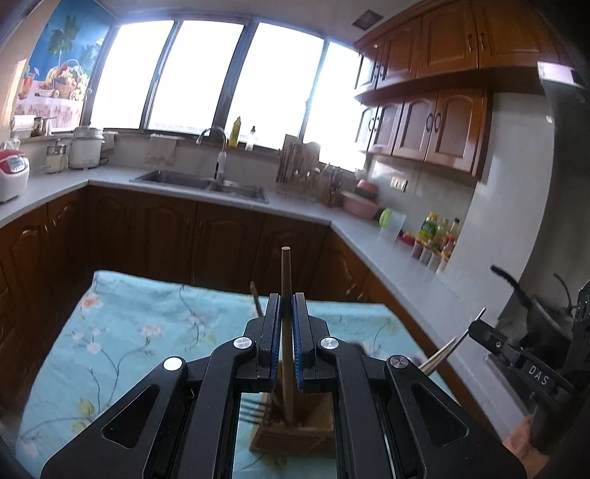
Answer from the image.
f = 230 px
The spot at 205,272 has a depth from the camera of 1234 mm.
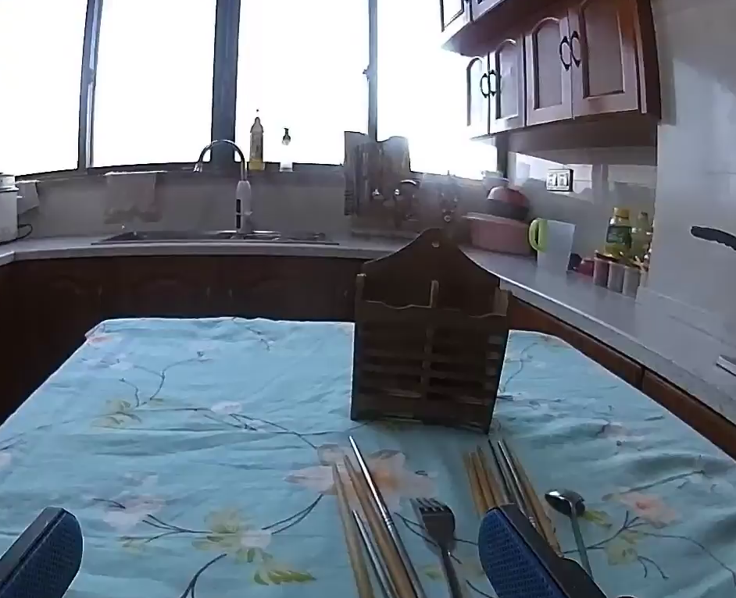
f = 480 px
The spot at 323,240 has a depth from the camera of 1640 mm.
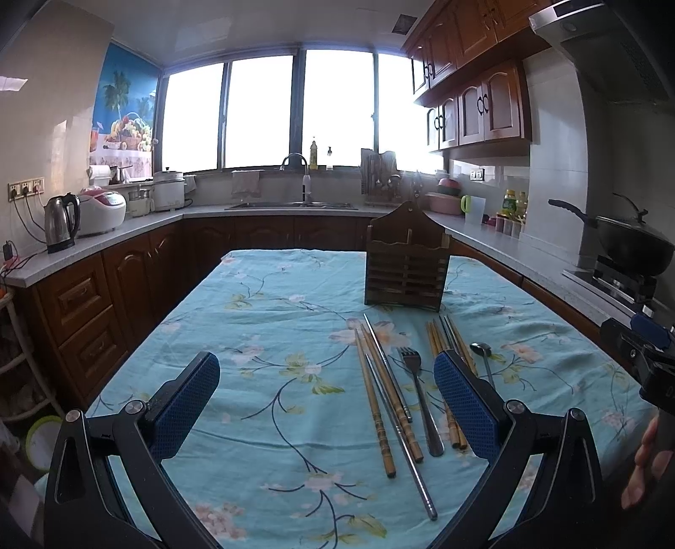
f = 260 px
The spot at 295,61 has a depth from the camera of 1673 mm.
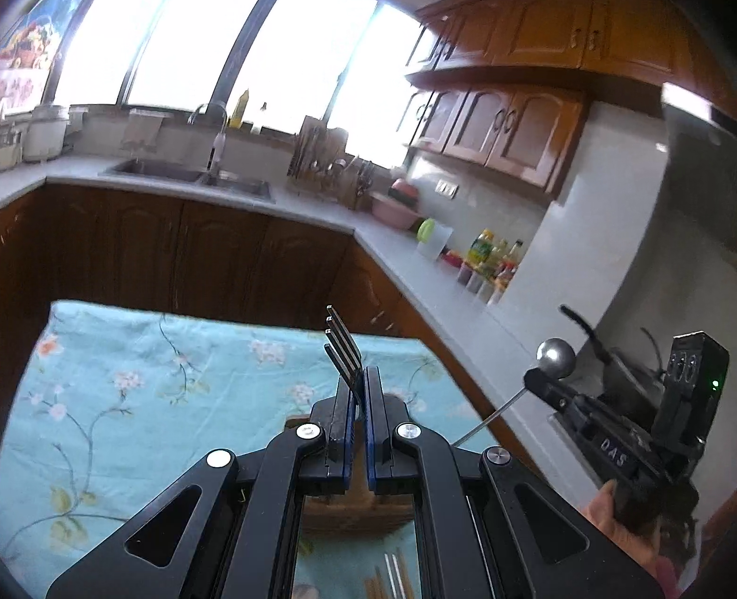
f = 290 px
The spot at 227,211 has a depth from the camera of 969 mm.
